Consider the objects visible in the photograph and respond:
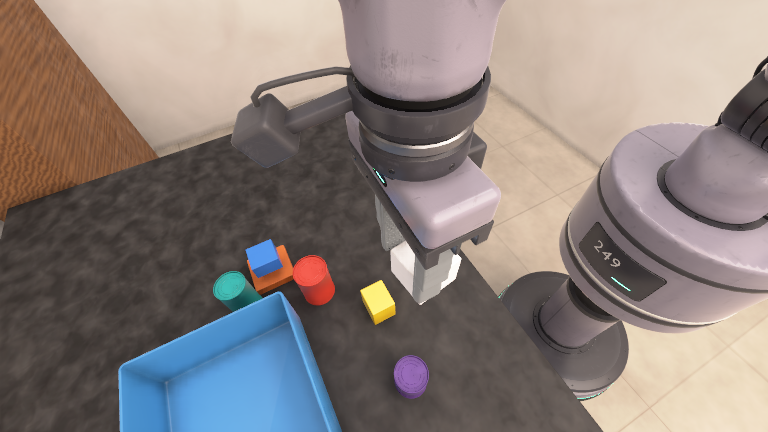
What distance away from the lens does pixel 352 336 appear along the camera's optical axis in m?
0.685

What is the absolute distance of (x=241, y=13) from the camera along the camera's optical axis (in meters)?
1.860

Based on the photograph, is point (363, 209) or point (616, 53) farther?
point (616, 53)

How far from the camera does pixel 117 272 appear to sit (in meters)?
0.803

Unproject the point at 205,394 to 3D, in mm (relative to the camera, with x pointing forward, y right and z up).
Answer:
(628, -338, -338)

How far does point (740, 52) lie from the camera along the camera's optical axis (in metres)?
1.199

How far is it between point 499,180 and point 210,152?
146.2cm

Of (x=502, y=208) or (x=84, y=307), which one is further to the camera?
(x=502, y=208)

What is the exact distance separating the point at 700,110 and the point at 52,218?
7.593ft

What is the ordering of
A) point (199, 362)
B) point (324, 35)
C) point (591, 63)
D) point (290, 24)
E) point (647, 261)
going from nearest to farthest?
1. point (647, 261)
2. point (199, 362)
3. point (591, 63)
4. point (290, 24)
5. point (324, 35)

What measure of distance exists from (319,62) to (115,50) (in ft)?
3.658

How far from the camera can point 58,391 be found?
64.8 cm

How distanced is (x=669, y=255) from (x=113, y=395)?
1020 mm

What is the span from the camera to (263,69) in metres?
2.129

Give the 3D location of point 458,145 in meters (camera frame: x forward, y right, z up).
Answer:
(0.170, 0.038, 0.036)

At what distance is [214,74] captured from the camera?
2.016 metres

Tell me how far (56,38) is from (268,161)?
5.750 feet

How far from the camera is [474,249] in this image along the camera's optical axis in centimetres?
161.9

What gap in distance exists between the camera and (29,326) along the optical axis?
2.398 ft

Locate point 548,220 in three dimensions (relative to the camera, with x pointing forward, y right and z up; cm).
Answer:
(170.1, 84.4, -2.3)

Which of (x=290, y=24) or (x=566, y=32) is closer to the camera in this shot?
(x=566, y=32)

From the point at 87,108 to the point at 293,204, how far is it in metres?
1.031

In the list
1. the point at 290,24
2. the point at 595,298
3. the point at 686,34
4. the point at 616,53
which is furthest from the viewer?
the point at 290,24
